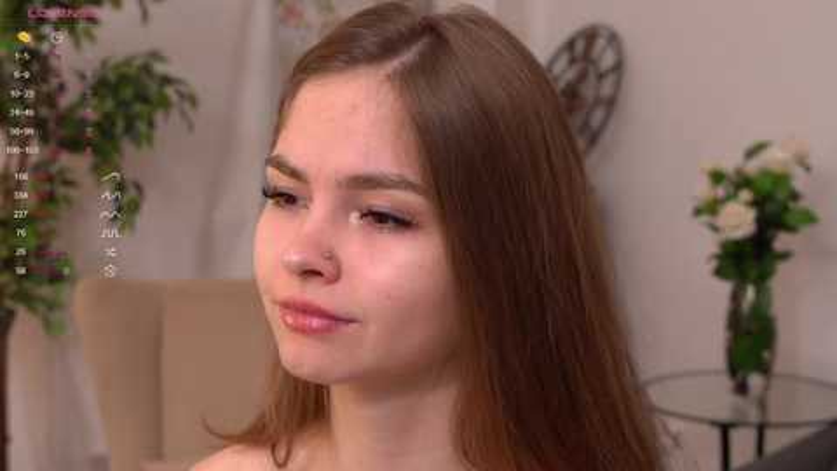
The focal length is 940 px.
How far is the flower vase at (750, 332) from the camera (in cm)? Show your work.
Opposite edges: (744, 282), (744, 395)
True span ≈ 23.2 cm
Span in pixels = 395 - 282 = 113 px
Distance = focal length × true span / span in pixels = 940 × 23.2 / 113 = 193.0 cm
